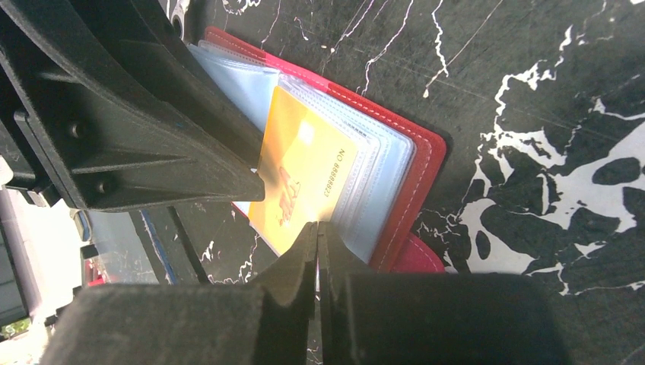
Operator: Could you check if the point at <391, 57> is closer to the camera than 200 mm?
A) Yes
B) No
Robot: A)
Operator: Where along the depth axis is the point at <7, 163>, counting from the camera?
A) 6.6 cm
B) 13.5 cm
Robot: B)
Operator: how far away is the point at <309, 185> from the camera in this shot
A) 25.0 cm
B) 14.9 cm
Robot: B)
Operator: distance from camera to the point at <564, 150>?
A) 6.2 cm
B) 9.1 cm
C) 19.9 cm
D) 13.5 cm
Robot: B)
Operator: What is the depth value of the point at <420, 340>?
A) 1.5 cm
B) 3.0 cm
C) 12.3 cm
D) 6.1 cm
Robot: B)
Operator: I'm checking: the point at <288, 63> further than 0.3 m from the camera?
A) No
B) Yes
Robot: A)
